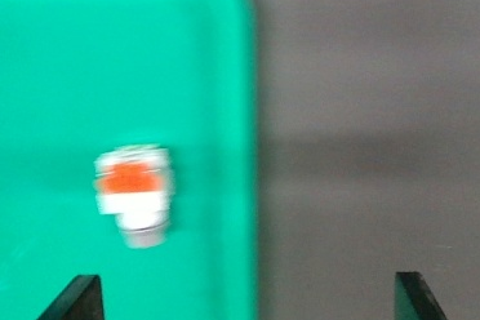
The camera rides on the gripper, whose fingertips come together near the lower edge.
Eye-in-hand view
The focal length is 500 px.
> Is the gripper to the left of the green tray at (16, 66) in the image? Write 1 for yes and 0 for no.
0
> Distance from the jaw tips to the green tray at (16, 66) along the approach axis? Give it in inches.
6.1 in.
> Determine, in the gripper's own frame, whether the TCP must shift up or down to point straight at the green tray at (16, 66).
Up.
